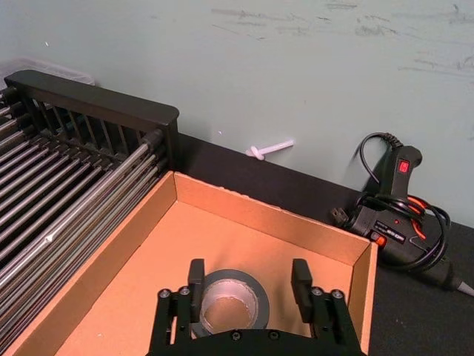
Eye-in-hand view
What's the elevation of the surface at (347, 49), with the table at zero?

It's 0.146 metres up.

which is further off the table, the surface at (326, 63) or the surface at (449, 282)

The surface at (326, 63) is higher.

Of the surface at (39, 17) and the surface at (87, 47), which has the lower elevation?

The surface at (87, 47) is lower.

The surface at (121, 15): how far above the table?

It's 0.136 metres up.

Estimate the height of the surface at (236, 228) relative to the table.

It's 0.000 metres up.

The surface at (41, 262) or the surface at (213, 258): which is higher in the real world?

It's the surface at (41, 262).

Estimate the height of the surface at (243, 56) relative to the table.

Its height is 0.119 metres.

